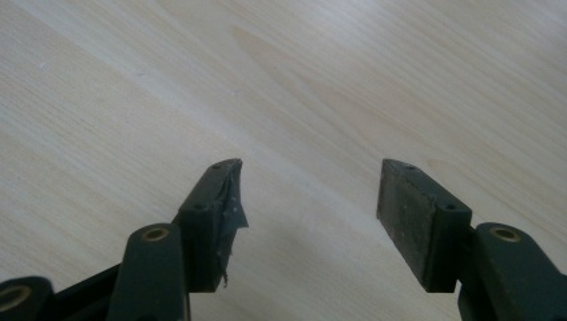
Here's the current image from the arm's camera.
The point at 108,236 has a depth from the camera of 13.5 centimetres.
The point at 64,274 has a depth from the camera of 12.8 centimetres.
The point at 150,211 has a depth from the camera of 14.2 centimetres.
The point at 500,173 has a depth from the camera of 19.4 centimetres.
The point at 210,30 has a depth from the camera of 17.7 centimetres.
The point at 359,169 has a depth from the camera of 17.3 centimetres.
The distance between the lens and the point at 417,75 is 20.1 centimetres.
The distance separating the point at 210,30 and the point at 64,274 is roughly 14.9 centimetres.
